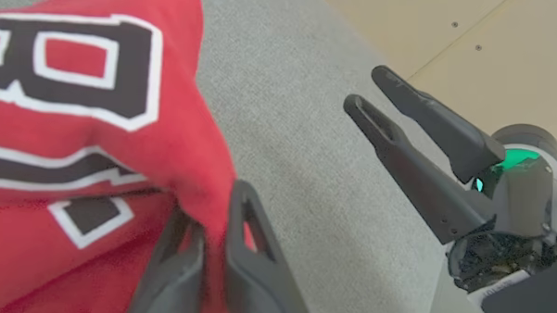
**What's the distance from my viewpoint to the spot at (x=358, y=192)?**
15.0 in

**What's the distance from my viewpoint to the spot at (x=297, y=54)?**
17.2 in

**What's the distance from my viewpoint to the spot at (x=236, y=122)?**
13.0 in

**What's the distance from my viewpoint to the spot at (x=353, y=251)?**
13.6 in

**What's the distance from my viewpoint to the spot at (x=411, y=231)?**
15.8 in

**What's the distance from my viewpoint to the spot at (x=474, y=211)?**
8.8 in

